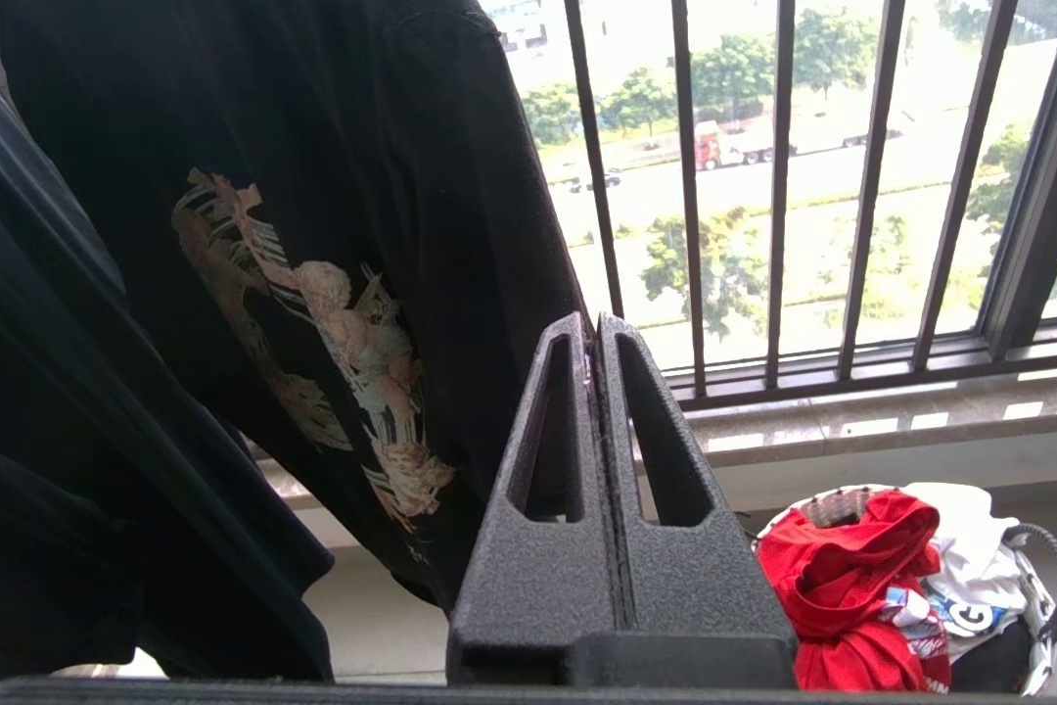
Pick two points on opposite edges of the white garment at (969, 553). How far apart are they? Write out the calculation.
Real size ≈ 20.8 cm
Endpoints: (954, 484), (989, 637)
Size in the image = √((989 − 954)² + (637 − 484)²) = 157 px
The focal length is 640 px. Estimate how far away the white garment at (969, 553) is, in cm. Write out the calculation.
Distance = focal length × real size / size in the image = 640 × 20.8 / 157 = 84.8 cm
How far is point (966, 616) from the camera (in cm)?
80.6
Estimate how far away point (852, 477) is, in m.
1.185
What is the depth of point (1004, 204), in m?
0.966
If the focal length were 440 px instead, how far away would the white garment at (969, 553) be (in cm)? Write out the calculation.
Distance = focal length × real size / size in the image = 440 × 20.8 / 157 = 58.3 cm
